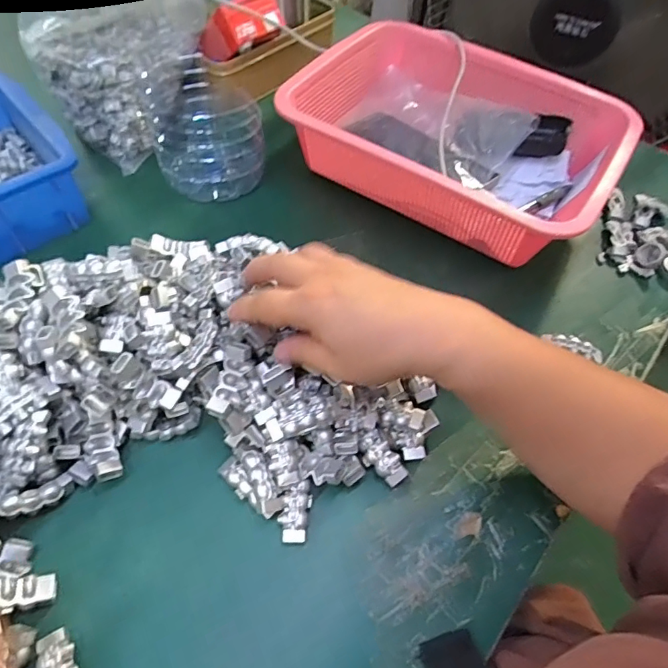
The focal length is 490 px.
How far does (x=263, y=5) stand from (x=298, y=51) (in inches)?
3.15

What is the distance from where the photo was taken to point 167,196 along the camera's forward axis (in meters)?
0.488

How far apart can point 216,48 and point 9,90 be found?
0.205 metres

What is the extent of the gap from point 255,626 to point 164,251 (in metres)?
0.285

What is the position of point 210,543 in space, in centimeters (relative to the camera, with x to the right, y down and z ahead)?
(-8.1, 13.7, 32.0)

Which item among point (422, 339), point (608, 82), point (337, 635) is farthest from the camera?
point (608, 82)

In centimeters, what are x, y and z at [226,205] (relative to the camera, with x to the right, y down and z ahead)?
(-10.7, -12.8, 48.7)

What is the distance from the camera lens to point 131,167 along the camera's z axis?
50.2cm

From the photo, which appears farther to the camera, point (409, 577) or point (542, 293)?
point (542, 293)

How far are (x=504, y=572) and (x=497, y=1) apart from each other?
65.1 centimetres

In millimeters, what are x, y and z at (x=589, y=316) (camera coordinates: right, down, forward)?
(228, -16, 436)

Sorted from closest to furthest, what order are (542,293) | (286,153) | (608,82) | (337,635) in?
1. (337,635)
2. (542,293)
3. (286,153)
4. (608,82)

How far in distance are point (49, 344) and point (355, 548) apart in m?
0.230

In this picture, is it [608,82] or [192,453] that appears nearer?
[192,453]

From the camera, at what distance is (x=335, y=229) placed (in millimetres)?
478

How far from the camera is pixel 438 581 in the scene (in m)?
0.307

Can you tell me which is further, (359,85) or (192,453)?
(359,85)

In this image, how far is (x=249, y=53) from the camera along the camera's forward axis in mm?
530

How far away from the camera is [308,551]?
0.317 meters

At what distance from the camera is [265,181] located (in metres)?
0.506

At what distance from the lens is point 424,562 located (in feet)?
1.026

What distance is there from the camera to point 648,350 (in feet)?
1.362

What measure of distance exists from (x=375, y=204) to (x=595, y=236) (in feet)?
0.726
